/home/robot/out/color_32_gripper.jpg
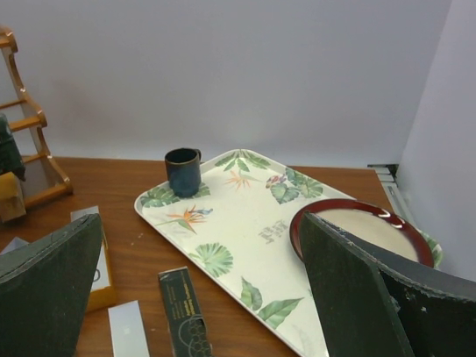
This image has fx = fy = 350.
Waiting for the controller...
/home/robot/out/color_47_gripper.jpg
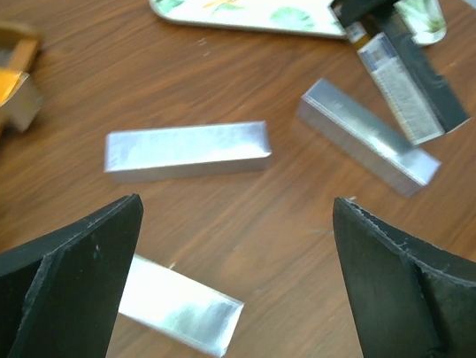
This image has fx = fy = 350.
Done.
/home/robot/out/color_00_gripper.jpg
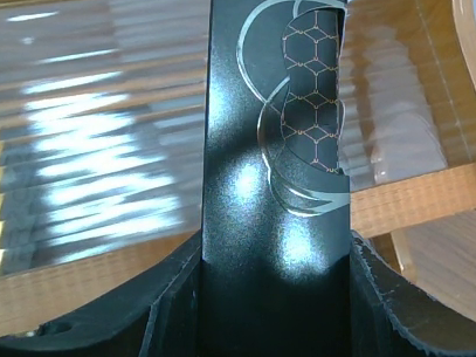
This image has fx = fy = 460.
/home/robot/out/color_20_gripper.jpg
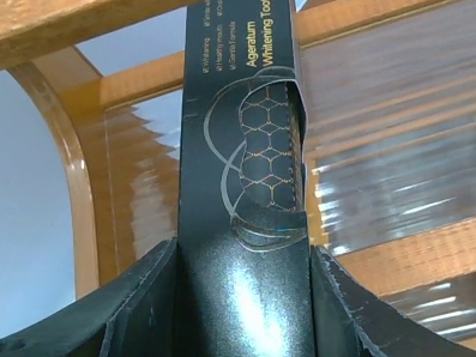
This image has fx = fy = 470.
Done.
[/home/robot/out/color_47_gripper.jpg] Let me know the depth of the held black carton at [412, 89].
about 0.343 m
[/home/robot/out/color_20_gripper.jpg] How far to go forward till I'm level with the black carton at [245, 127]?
about 0.034 m
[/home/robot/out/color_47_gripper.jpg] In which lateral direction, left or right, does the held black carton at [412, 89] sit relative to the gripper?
right
